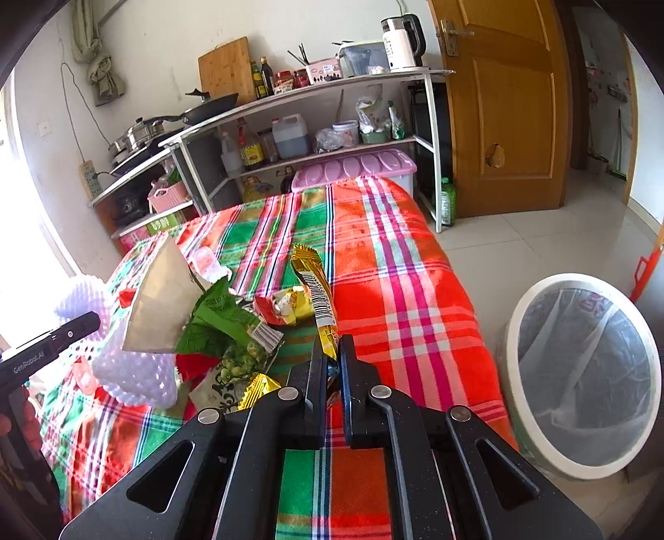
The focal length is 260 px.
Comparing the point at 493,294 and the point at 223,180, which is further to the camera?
the point at 223,180

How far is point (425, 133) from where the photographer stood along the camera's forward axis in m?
0.974

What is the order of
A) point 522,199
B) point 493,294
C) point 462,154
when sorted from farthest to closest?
point 522,199 → point 462,154 → point 493,294

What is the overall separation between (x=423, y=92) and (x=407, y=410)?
1.390 meters

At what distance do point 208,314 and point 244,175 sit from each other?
1.227 m

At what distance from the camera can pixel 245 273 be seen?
28.2cm

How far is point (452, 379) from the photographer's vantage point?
14.0cm

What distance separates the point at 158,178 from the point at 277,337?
1308 mm

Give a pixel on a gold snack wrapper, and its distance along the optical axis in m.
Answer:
(318,297), 0.124 m

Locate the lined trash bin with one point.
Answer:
(581, 374)

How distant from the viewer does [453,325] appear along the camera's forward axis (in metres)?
0.170

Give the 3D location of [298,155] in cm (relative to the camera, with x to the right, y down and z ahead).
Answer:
(-15.5, -60.6, 113.8)

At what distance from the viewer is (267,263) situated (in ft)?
0.931

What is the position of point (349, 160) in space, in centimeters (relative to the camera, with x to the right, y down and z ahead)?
(9.1, -56.1, 111.8)

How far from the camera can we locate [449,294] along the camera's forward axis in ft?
0.639

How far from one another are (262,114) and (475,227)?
1.191 meters

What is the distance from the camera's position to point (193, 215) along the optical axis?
3.920 ft

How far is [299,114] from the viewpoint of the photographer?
1.033 meters

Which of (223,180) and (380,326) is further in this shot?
(223,180)
